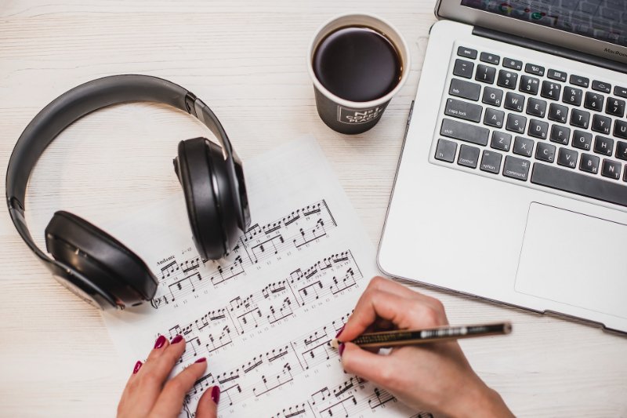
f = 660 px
**Estimate the headphones at (x=98, y=247)'s real width, not how big it looks in the image. (Unit: cm)**
~18.1 centimeters

**How wide do my fingers need to spread to hold the coffee cup at (x=356, y=70)? (Unit: cm)**
~8.4 centimeters

**Let me know the length of the pencil at (x=426, y=335). (Unit: cm)**
~13.1 centimeters

**Hey, how wide's the headphone headband? (Unit: cm)**
~16.2 centimeters

**Give the true size of the headphone ear cup at (x=208, y=196) along its longest axis. (Unit: cm)**
~9.5 centimeters

**Compute the real length of the shift key at (x=465, y=132). (Unit: cm)**
~4.0 centimeters

**Compute the norm of the vector from the headphones at (x=98, y=247) to the coffee cup at (x=356, y=70). (Unit: cm)**
~25.6 centimeters

